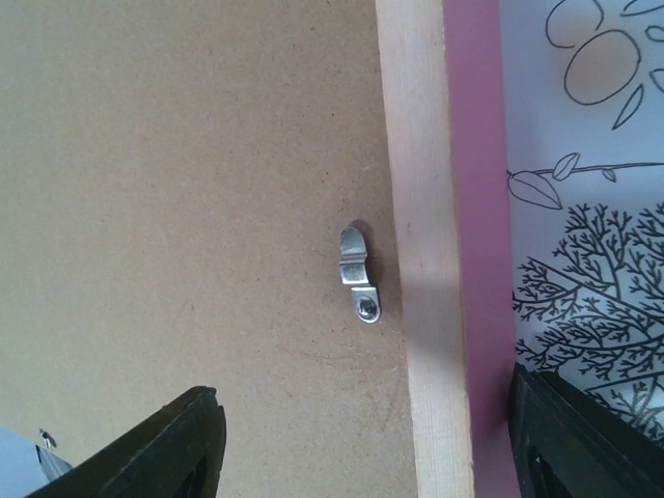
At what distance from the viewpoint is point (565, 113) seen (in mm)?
81

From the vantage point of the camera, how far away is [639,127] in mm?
73

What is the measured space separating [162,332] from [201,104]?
9.8 cm

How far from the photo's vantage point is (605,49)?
0.075 metres

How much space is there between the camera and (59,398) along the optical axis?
291 millimetres

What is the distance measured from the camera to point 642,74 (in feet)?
0.233

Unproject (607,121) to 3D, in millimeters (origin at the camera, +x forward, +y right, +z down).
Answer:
(76, 49, -23)

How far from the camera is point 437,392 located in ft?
0.302

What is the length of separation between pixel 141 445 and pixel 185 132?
0.105 m

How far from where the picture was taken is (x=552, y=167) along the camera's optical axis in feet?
0.277

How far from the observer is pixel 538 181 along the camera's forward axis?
87 mm

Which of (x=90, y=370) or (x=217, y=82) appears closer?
(x=217, y=82)

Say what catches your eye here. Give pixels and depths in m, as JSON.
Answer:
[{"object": "board", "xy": [173, 187], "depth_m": 0.158}, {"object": "metal turn clip", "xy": [360, 274], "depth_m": 0.112}, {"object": "pink rail", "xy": [475, 208], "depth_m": 0.085}]

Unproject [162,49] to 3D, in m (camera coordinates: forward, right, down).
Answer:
(0.142, -0.053, -0.062)

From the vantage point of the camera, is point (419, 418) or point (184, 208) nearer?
point (419, 418)

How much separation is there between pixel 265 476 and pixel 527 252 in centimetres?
12.8

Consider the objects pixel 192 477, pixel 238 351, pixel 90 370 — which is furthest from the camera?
pixel 90 370

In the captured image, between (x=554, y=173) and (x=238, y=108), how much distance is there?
86mm
